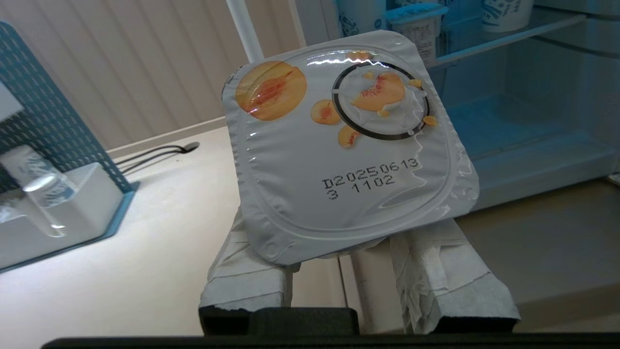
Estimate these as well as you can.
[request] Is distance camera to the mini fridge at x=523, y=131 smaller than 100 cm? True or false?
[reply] True
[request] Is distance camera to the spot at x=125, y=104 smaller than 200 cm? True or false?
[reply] True
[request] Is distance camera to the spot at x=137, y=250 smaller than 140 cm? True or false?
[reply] True
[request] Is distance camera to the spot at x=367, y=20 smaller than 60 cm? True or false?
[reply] True
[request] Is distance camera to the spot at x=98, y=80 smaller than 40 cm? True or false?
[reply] False
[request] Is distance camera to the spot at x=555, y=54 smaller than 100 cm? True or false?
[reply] True
